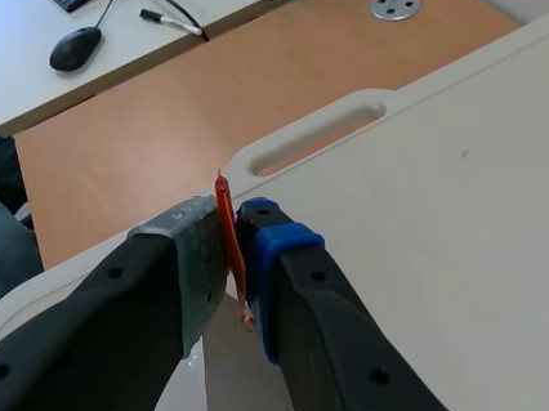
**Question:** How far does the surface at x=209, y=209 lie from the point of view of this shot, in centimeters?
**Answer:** 12.1

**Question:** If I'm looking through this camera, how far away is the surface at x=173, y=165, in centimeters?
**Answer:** 66.2

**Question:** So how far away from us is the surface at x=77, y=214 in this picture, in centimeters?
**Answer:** 64.7

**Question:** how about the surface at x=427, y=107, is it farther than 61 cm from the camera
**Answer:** no

